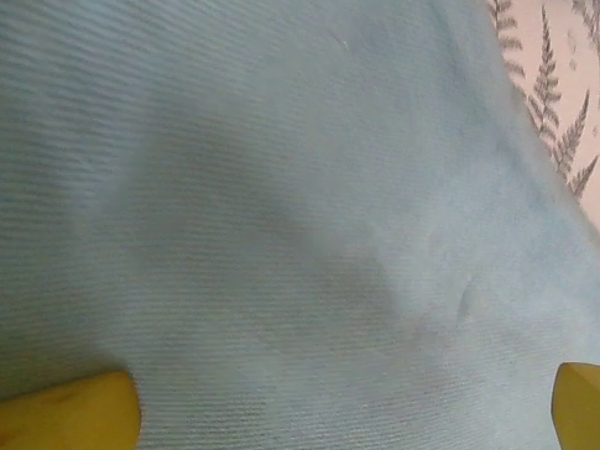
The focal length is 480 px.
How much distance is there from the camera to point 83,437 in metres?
0.08

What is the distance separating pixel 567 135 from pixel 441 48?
80 millimetres

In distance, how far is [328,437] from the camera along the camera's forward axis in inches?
4.95

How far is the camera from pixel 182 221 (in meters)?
0.10

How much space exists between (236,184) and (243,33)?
0.03 m

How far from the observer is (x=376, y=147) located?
5.06 inches

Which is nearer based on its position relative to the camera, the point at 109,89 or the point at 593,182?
the point at 109,89

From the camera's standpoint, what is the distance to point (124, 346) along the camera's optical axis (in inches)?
3.78

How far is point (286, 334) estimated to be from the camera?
0.12 meters

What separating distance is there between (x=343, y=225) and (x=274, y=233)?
2.0cm

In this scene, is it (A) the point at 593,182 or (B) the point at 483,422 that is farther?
(A) the point at 593,182

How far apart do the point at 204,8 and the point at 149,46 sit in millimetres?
15

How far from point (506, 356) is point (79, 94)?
0.15 metres

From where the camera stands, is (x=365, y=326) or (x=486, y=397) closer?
(x=365, y=326)

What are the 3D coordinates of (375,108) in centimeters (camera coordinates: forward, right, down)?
(12.8, 2.0, -3.1)

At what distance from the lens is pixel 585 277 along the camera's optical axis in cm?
19.1

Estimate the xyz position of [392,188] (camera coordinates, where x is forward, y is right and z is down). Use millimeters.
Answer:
(132, 26, -10)

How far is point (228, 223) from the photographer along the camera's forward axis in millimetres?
106

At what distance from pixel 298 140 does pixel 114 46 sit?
0.04 meters

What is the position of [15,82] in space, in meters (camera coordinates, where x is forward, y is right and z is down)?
(0.082, -0.047, -0.024)

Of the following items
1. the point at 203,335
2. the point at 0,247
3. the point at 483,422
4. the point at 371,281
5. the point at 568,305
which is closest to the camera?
the point at 0,247

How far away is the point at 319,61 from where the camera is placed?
118 mm

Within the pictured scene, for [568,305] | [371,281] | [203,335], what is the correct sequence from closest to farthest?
[203,335] → [371,281] → [568,305]
